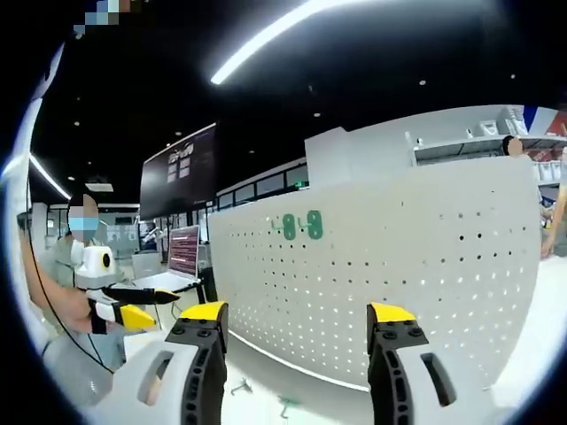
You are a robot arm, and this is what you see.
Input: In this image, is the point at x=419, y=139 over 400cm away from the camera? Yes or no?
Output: no
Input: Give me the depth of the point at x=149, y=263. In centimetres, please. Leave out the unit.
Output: 306.1
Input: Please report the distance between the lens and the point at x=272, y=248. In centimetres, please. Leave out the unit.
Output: 34.2
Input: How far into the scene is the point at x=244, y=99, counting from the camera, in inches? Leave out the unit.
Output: 82.0
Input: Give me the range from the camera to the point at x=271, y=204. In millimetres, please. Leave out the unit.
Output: 341
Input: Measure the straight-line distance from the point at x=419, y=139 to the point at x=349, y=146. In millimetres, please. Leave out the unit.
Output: 1268
